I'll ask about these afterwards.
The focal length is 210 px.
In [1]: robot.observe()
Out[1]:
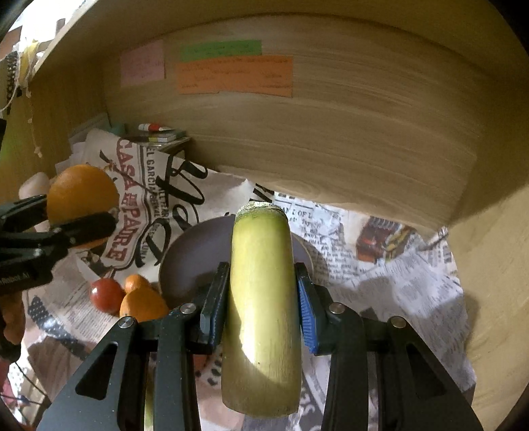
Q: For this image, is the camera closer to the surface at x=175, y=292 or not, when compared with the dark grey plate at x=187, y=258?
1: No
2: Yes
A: 2: Yes
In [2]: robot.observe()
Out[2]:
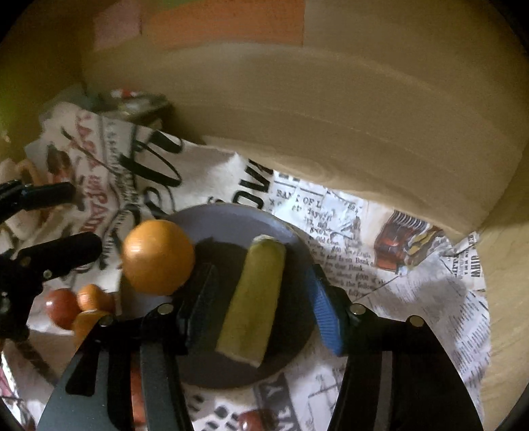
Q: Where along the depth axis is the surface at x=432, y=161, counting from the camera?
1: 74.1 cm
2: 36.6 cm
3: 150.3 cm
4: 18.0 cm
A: 4: 18.0 cm
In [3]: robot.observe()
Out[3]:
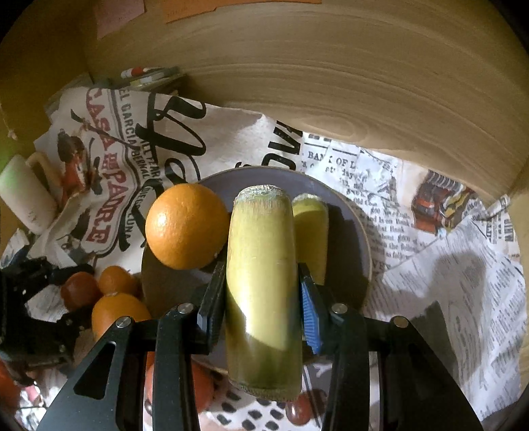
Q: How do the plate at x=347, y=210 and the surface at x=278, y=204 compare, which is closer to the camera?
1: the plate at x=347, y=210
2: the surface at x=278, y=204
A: 2: the surface at x=278, y=204
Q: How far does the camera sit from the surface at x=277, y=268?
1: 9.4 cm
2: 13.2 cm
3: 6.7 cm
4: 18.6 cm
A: 1: 9.4 cm
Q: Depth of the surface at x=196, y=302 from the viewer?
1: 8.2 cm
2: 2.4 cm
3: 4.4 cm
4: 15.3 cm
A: 1: 8.2 cm
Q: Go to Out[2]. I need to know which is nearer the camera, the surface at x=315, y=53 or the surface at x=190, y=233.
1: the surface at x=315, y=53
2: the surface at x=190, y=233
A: 1: the surface at x=315, y=53
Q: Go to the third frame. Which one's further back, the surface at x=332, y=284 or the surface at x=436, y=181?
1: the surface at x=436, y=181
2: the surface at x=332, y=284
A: 1: the surface at x=436, y=181
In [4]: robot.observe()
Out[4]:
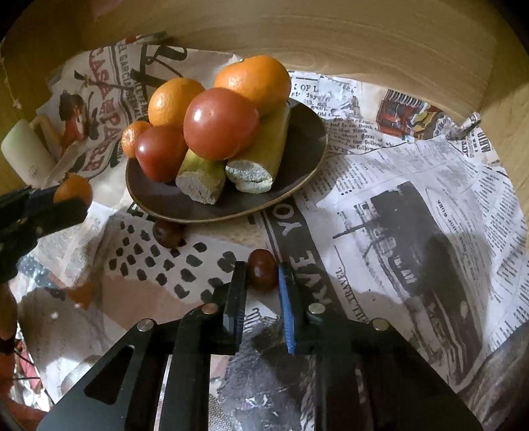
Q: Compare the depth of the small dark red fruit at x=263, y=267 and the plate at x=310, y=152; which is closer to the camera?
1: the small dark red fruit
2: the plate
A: 1: the small dark red fruit
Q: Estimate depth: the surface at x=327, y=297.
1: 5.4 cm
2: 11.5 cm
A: 2: 11.5 cm
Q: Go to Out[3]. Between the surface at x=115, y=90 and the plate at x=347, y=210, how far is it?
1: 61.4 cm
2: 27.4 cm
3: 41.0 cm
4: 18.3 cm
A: 2: 27.4 cm
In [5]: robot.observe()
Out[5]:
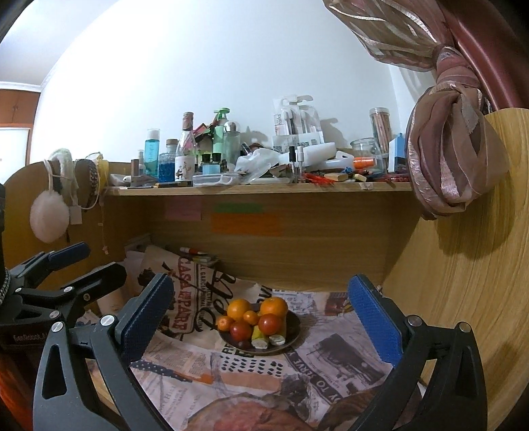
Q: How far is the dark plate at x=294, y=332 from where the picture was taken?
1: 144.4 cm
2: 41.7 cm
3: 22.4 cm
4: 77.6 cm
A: 2: 41.7 cm
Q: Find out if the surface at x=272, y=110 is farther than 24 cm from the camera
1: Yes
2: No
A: 1: Yes
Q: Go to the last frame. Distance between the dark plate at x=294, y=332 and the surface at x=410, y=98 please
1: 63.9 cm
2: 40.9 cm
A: 1: 63.9 cm
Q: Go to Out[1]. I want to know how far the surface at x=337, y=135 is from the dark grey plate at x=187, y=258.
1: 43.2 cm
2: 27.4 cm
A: 2: 27.4 cm
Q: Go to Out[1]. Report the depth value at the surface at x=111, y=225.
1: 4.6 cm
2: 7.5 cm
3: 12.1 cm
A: 3: 12.1 cm
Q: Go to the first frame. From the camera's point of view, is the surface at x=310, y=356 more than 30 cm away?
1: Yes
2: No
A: 2: No
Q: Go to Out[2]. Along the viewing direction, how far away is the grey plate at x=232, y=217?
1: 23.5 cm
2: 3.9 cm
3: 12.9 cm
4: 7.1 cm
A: 1: 23.5 cm
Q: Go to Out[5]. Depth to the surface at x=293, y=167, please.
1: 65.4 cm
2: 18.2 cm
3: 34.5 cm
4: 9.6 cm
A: 3: 34.5 cm
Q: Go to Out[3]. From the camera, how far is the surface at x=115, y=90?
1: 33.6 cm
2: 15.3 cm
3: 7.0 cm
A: 2: 15.3 cm
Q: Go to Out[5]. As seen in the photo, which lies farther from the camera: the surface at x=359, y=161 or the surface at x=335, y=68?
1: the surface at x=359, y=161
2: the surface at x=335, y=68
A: 2: the surface at x=335, y=68
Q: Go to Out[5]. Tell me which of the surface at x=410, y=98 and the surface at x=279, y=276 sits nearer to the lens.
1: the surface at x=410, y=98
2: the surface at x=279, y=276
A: 1: the surface at x=410, y=98
